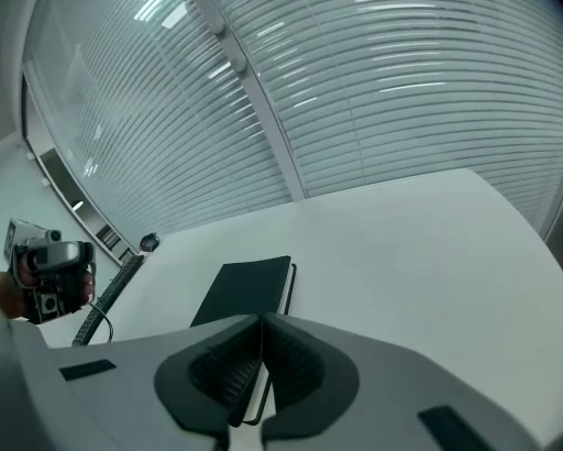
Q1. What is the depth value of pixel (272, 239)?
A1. It's 0.352 metres away.

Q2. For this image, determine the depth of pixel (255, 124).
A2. Somewhere near 0.370 metres.

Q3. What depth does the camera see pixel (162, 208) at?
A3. Somewhere near 0.614 metres.

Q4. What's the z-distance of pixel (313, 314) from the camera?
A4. Close to 0.199 metres.

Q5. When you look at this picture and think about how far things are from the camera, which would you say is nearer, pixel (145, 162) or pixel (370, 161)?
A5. Going with pixel (370, 161).

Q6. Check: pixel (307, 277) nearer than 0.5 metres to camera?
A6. Yes.

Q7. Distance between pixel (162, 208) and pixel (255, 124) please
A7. approx 0.548 metres

